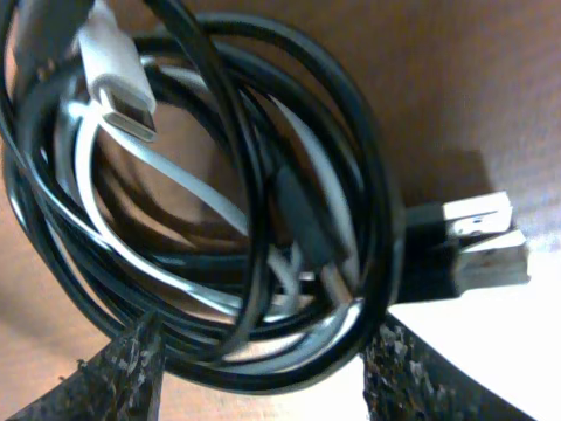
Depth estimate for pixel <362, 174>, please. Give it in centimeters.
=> 8.8
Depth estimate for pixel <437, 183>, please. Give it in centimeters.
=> 9.5
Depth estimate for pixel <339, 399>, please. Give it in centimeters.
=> 12.3
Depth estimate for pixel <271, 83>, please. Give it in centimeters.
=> 8.9
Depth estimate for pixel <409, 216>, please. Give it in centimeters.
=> 9.6
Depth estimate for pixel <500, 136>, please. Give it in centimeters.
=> 8.9
